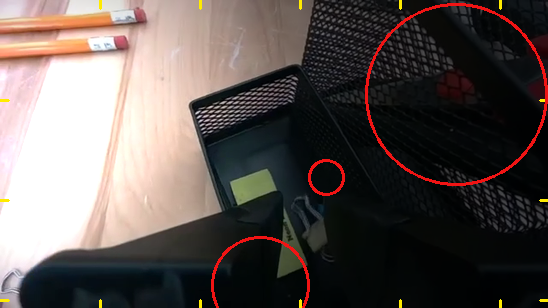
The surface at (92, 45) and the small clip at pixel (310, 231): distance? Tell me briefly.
Estimated: 16.4 cm.
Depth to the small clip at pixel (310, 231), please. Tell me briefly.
The camera is 12.8 cm from the small clip at pixel (310, 231).
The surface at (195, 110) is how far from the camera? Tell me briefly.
Close to 12.5 cm.
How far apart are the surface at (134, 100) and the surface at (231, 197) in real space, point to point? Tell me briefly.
Looks like 8.0 cm.
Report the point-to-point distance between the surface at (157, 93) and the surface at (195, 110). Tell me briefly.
4.8 cm
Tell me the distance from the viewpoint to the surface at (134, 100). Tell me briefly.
15.5 cm, roughly.
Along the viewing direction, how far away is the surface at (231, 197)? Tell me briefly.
Its depth is about 13.6 cm.
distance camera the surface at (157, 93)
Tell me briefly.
Approximately 15.7 cm.
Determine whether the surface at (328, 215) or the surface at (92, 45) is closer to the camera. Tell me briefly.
Closer: the surface at (328, 215)
